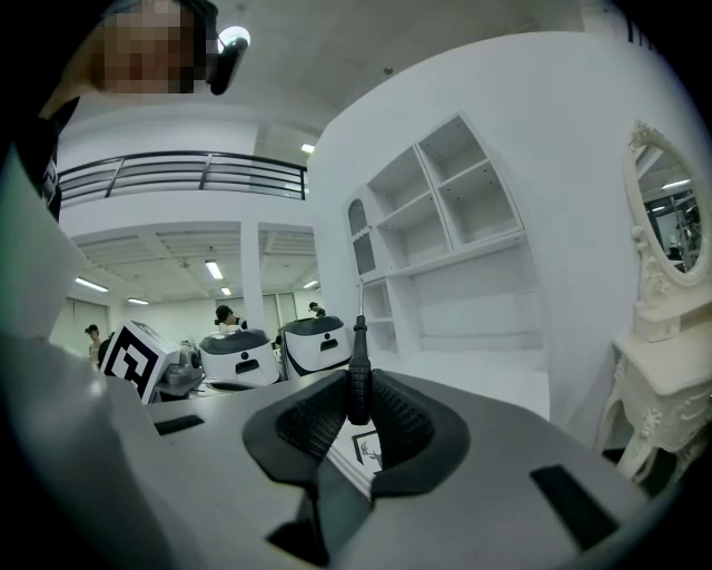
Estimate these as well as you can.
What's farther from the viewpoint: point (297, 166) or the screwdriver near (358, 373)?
Between point (297, 166) and the screwdriver near (358, 373), the more distant from the lens is point (297, 166).
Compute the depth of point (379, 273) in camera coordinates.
Point (379, 273) appears at a camera distance of 107.8 cm.
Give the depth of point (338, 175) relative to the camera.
Point (338, 175) sits 190.2 cm from the camera.
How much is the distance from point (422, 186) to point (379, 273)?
Taking depth into account, point (422, 186) and point (379, 273) are 69.7 cm apart.
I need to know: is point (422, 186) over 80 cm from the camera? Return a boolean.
True
